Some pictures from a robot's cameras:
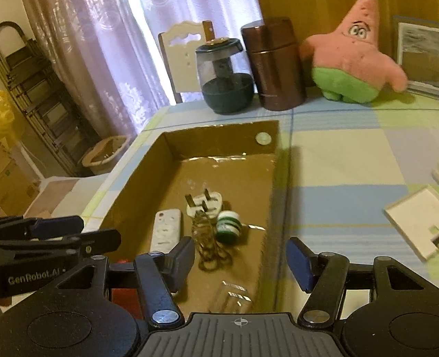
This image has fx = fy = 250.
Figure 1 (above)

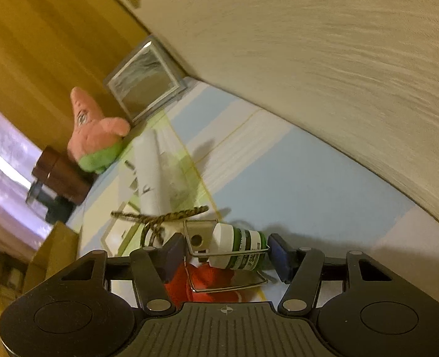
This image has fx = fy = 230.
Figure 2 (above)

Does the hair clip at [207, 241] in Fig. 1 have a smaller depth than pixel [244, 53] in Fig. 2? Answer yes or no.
no
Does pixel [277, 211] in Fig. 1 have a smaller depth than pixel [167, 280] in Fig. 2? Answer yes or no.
no
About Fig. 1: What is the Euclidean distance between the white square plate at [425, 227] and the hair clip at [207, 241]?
roughly 264 mm
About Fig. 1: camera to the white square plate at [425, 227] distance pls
roughly 227 mm
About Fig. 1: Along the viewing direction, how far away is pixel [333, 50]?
roughly 417 mm
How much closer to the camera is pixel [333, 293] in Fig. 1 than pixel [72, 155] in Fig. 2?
526 mm
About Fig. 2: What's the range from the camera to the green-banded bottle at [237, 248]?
roughly 139 mm
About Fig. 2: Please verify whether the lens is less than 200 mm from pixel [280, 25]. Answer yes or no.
yes
